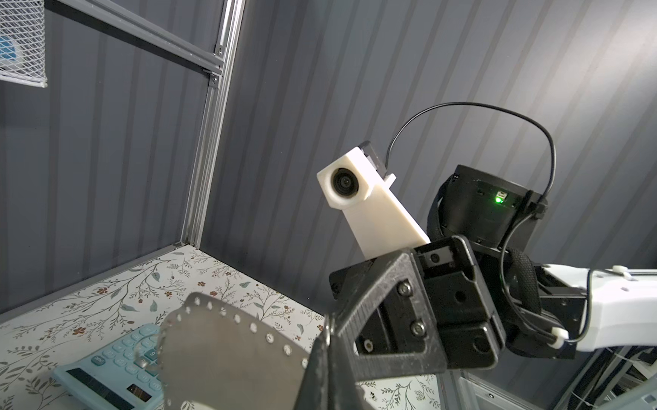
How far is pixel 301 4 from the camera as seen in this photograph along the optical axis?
57.0cm

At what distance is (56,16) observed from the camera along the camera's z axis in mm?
347

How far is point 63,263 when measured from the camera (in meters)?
0.47

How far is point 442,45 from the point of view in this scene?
20.18 inches

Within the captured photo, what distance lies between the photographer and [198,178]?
2.297 ft

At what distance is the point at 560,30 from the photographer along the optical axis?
462mm

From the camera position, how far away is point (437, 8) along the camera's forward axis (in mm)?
504

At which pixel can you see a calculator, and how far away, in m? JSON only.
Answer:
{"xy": [112, 380], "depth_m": 0.333}

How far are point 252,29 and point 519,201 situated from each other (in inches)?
25.76

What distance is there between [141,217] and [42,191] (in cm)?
19.5

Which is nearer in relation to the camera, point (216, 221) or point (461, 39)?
point (461, 39)

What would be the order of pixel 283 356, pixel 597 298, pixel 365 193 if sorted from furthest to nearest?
1. pixel 597 298
2. pixel 365 193
3. pixel 283 356

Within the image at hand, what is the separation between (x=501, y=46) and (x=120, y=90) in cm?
70.9

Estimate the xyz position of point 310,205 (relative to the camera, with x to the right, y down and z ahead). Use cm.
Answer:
(-4.7, 0.2, 64.7)

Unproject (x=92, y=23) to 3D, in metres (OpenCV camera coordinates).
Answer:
(-0.359, -0.258, 0.386)

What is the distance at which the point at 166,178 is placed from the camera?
0.62 meters

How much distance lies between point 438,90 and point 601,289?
41.0 cm

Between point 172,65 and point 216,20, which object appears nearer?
point 172,65
